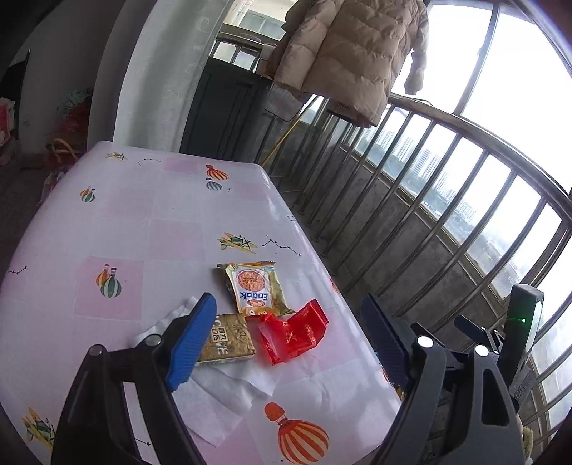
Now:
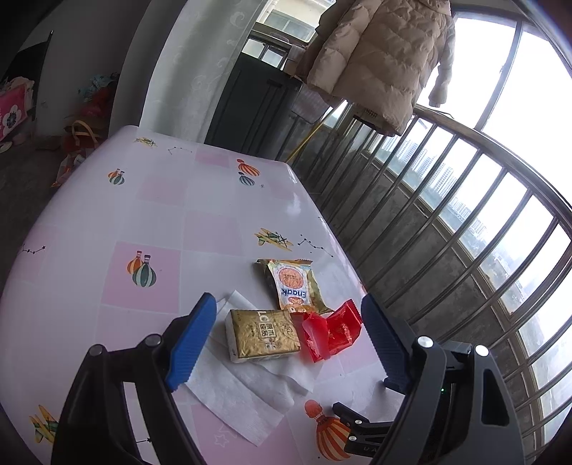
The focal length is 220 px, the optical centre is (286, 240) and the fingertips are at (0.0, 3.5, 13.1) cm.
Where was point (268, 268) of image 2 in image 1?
[226, 273]
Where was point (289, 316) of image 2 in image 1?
[244, 319]
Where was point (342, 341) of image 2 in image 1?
[305, 343]
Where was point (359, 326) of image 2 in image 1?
[324, 326]
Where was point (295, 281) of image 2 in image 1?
[256, 284]
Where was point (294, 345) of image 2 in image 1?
[247, 349]
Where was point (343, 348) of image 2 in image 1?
[306, 350]
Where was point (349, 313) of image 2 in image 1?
[313, 314]
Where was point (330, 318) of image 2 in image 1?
[292, 320]
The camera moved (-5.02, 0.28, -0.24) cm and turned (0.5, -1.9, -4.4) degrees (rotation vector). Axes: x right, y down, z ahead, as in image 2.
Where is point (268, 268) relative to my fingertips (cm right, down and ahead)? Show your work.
In image 1: (226, 273)
Lens distortion: small
With the camera's turn undone = (226, 273) rotated by (-0.5, 1.9, 4.4) degrees = (231, 270)
Disparity in x = 231 − 268 = -37 px
Pixels from centre = 231 − 286 = -55 px
Depth = (focal length × move right − pixels from centre × move ahead) ÷ disparity = (220 × (-5.02) − (-55) × (-0.24)) ÷ (-37) = (-1104.4 − 13.2) ÷ (-37) = -1117.6 ÷ (-37) = 30.2 cm
Right of the camera = (x − centre x) × depth ÷ focal length = (268 − 286) × 30.2 ÷ 220 = -2.5 cm
Down from the camera = (y − centre y) × depth ÷ focal length = (268 − 240) × 30.2 ÷ 220 = 3.8 cm
Offset = (right, down, depth) − fingertips = (-2.5, 3.8, 30.2) − (0.0, 3.5, 13.1) = (-2.5, 0.3, 17.1) cm
Would the fingertips close on that exact spot? no
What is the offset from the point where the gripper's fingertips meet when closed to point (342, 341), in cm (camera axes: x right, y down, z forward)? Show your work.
In image 1: (305, 343)
Lens distortion: too large to triangulate
Estimated depth ≈ 25.5 cm
Right of the camera ≈ 7.3 cm
Down from the camera ≈ 13.0 cm
Offset = (right, down, depth) − fingertips = (7.3, 13.0, 25.5) − (0.0, 3.5, 13.1) = (7.3, 9.5, 12.4) cm
Would the fingertips close on that exact spot? no
